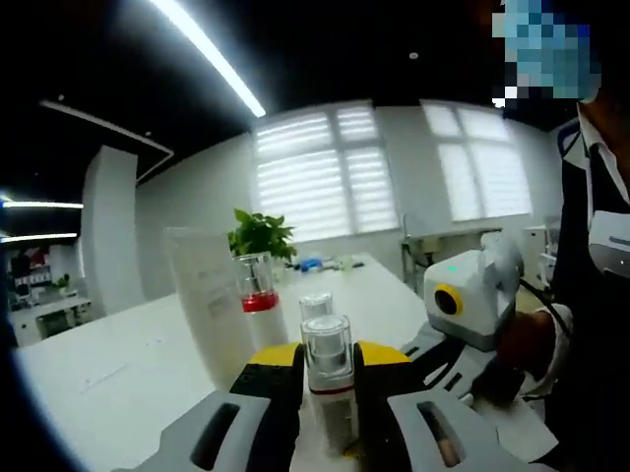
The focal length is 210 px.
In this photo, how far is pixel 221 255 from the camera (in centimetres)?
12.3

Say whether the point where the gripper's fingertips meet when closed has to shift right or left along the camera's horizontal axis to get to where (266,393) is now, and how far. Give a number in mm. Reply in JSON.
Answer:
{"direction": "left", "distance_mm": 20}

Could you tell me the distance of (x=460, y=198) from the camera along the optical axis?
87.14 inches

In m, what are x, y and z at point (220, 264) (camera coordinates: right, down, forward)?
(-0.065, 0.009, 0.119)

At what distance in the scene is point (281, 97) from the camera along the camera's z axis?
2123mm

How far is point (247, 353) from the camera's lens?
0.119m

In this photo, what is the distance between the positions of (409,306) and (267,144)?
2654mm

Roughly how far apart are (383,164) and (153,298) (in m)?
4.119

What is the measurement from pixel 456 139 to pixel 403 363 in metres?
3.149

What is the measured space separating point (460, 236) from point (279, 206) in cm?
222.3

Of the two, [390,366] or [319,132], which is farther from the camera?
[319,132]

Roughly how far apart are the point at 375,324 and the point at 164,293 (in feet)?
11.523

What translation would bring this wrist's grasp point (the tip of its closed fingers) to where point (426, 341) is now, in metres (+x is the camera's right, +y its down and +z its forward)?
(0.095, 0.033, 0.035)

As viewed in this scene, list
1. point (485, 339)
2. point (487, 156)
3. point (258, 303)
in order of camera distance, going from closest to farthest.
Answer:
point (485, 339)
point (258, 303)
point (487, 156)

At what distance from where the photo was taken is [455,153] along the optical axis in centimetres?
217.8

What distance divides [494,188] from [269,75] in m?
3.248

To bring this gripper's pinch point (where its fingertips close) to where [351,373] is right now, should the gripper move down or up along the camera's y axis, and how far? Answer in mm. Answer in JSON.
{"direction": "down", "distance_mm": 19}

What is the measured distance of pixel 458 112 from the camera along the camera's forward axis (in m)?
2.115

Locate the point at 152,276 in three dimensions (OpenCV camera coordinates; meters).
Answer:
(-2.898, 0.464, 2.597)

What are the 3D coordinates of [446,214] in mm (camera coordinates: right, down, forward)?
(1504, -424, 2247)

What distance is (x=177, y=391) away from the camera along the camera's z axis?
178mm

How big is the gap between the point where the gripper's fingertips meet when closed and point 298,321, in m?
0.341

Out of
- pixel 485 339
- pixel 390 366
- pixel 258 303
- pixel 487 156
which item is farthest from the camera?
pixel 487 156

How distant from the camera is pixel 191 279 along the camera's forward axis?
0.092 m

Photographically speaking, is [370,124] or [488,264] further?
[370,124]

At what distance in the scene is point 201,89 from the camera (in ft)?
4.807
